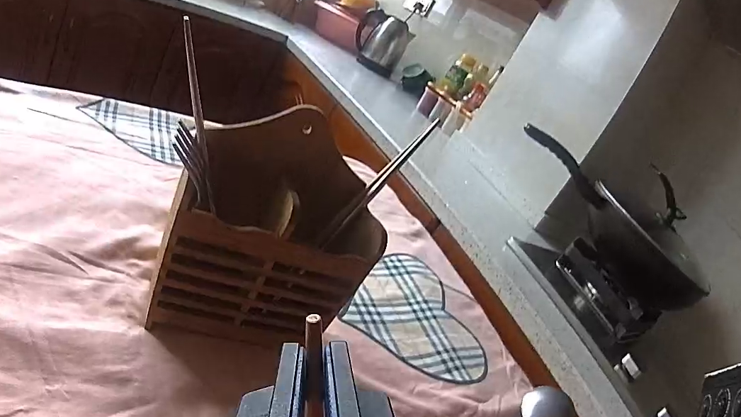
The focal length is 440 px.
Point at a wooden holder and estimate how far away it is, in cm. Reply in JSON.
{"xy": [225, 279], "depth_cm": 30.3}
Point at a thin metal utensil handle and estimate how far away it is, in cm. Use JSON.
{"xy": [387, 173], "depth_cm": 33.4}
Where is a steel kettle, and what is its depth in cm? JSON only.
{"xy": [383, 35], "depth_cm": 146.6}
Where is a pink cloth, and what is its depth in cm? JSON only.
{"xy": [29, 371], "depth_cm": 23.7}
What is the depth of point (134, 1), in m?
1.08
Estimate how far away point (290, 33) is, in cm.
139.9
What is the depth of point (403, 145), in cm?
86.4
